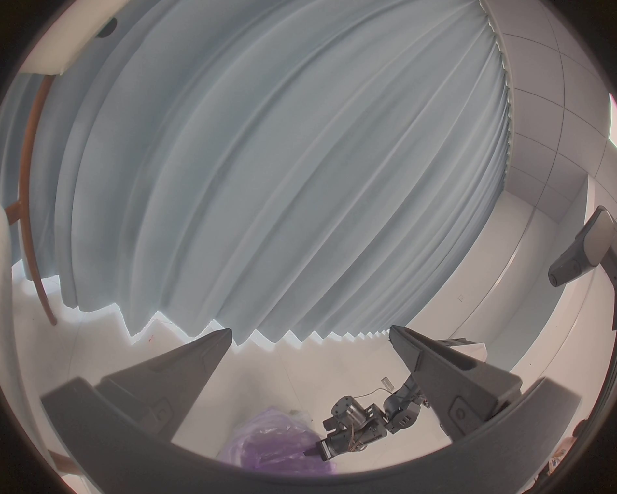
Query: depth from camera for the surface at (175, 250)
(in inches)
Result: 15.3
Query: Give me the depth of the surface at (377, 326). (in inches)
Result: 55.3
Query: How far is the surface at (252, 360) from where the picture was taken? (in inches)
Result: 23.1
